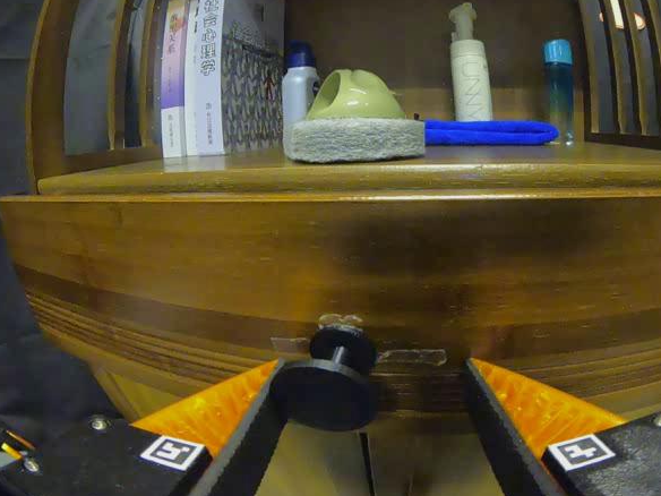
[request] Depth-wise, which is further back, the small white bottle at pixel x=299, y=91 or the wooden countertop at pixel x=641, y=172?
(A) the wooden countertop
(B) the small white bottle
[reply] (B)
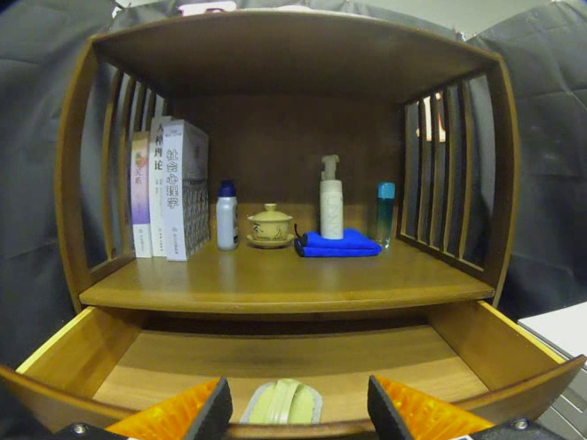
[request] Depth-wise, which is further back, the open drawer at pixel x=112, y=354 or the white book at pixel x=185, y=190?
(A) the open drawer
(B) the white book
[reply] (B)
